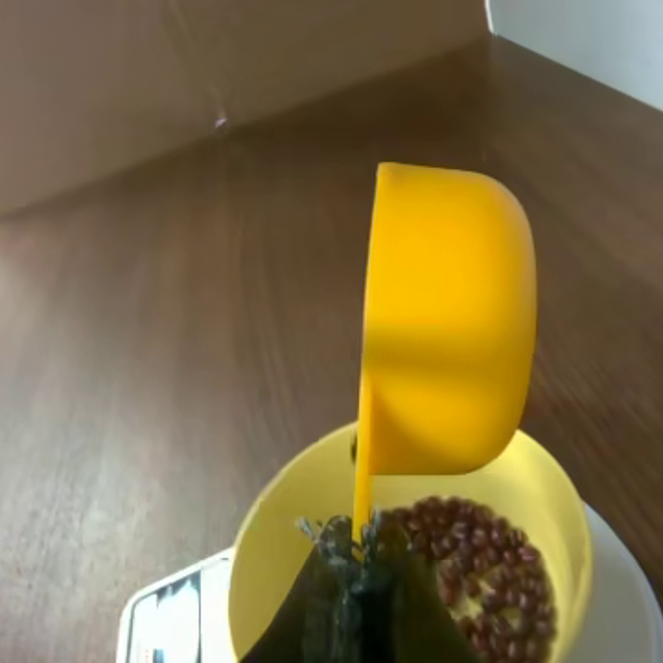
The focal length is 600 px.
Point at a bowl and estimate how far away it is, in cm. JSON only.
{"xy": [522, 485], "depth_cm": 21.9}
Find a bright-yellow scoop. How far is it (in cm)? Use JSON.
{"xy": [453, 269], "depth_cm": 10.1}
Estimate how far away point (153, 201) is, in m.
0.739
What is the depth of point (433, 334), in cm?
9.8
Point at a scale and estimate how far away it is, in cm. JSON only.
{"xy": [175, 628], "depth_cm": 26.7}
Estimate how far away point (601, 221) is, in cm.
44.8
